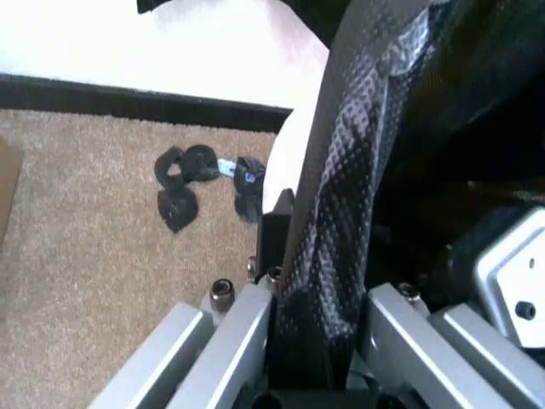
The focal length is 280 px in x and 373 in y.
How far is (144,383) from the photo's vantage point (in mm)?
62

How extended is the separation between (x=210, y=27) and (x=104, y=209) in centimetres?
26.8

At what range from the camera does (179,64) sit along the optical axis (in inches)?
17.03

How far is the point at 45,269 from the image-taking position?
382mm

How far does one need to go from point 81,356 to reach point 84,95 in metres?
0.304

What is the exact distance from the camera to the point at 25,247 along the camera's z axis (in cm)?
38.4

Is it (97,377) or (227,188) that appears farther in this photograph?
(227,188)

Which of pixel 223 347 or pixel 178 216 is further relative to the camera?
pixel 178 216

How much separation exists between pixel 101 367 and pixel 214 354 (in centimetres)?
38.5

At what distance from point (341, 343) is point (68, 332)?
417 mm

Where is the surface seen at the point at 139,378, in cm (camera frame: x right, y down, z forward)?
(-3.0, 3.0, 6.3)

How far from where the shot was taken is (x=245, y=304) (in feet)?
0.273

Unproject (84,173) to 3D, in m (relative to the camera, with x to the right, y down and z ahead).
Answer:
(-0.302, -0.040, 0.444)

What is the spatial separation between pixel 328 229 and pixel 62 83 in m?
0.513

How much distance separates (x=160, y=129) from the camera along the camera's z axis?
0.513 metres

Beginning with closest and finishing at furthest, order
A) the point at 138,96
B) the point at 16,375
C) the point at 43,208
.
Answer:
the point at 16,375 → the point at 43,208 → the point at 138,96

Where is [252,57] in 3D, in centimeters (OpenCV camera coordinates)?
(-2.9, -17.9, 44.3)

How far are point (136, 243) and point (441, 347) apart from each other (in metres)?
0.444

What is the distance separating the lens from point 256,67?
1.505ft

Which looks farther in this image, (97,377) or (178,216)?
(178,216)

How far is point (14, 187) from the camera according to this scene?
0.402m

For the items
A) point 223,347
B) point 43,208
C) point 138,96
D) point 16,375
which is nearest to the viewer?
point 223,347

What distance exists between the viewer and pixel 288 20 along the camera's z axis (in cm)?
40.8
